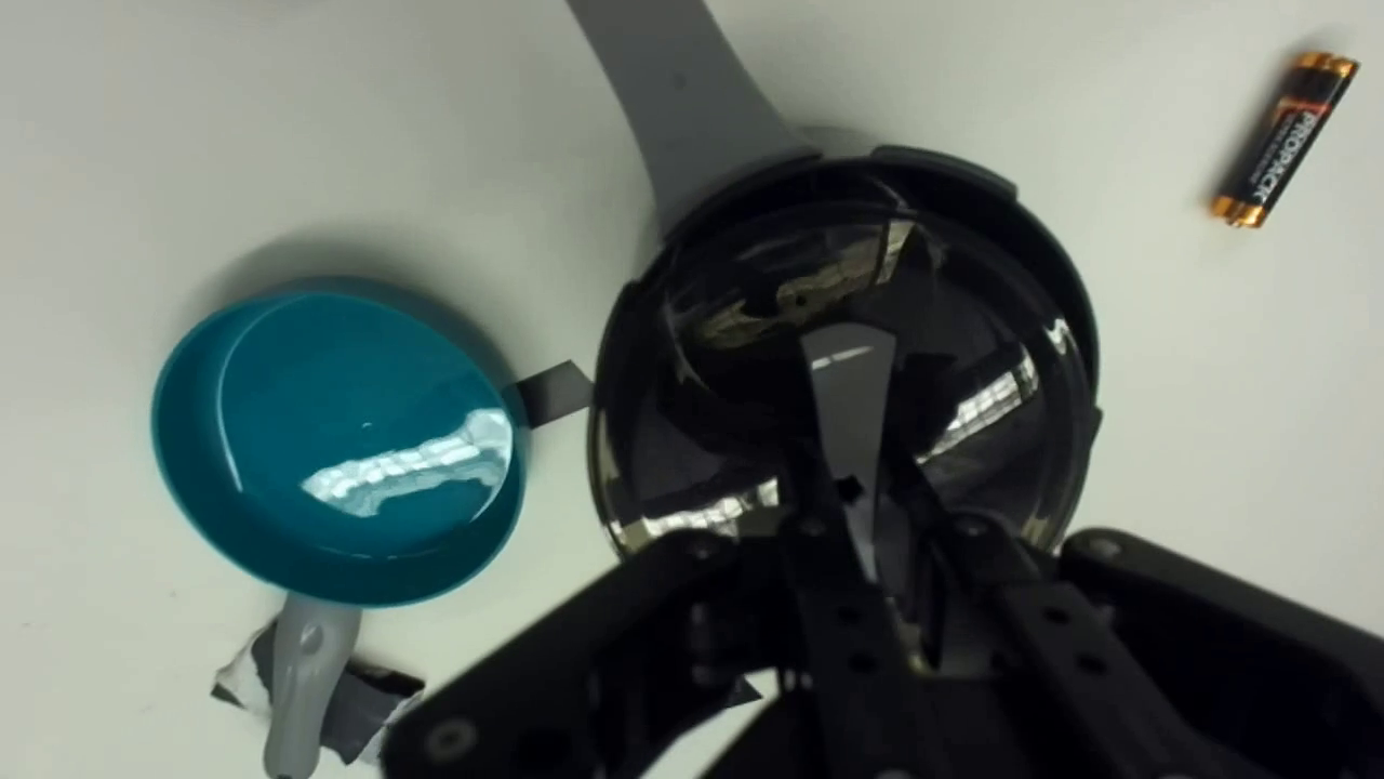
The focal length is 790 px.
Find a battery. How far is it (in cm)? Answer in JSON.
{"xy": [1287, 142], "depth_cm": 23.0}
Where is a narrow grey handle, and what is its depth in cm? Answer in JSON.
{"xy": [852, 388], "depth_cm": 16.2}
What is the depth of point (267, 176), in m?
0.236
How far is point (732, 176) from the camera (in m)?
0.240
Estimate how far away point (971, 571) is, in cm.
11.3
